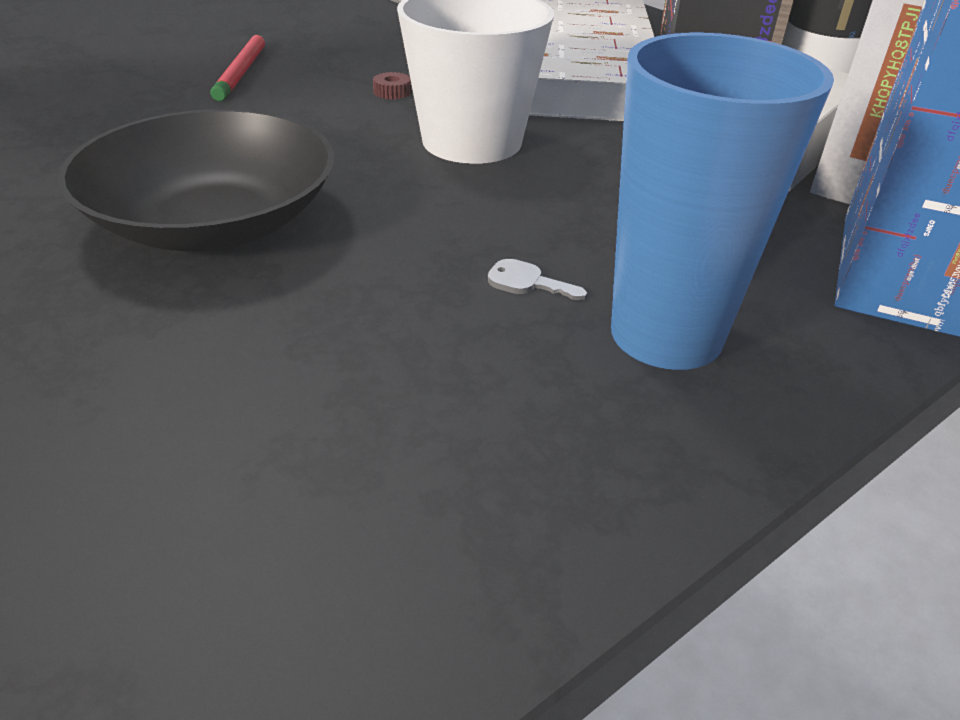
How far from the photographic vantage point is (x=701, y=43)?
11.37 inches

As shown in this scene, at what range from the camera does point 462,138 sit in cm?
44.2

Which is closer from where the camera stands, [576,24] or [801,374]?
[801,374]

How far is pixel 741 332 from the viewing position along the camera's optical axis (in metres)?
0.338

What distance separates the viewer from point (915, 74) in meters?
0.313

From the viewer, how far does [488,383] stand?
307mm

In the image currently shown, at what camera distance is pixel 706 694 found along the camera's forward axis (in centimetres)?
108.7

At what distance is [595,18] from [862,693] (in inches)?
38.50

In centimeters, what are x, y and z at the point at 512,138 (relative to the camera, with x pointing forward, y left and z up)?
(45.3, -1.9, 12.6)

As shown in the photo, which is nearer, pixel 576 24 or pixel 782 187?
pixel 782 187

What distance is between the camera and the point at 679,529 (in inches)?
10.06

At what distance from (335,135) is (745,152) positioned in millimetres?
292

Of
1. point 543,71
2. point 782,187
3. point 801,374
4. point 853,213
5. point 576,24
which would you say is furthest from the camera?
point 576,24

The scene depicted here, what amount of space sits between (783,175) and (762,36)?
299 millimetres

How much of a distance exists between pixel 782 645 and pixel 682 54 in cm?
106.9

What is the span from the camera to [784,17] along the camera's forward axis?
1.975 meters

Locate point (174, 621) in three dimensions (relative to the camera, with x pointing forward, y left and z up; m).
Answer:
(0.224, 0.086, -0.074)
